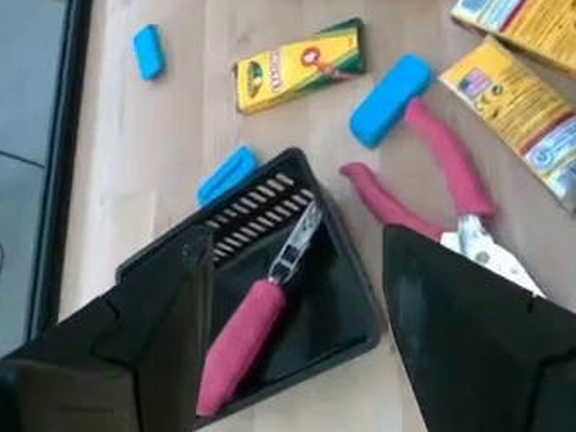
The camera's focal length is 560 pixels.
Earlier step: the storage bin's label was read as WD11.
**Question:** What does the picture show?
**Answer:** A black gripper is over a wooden table with a black tray, pink-handled tools, blue objects and yellow boxes.

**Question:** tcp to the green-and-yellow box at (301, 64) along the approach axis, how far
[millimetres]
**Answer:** Estimated 275 mm.

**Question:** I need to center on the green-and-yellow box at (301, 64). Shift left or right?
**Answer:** Right, I think.

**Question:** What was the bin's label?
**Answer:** The bin's label was WD11.

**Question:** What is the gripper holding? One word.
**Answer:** Nothing

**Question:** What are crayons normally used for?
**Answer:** Crayons are normally used for drawing and colouring.

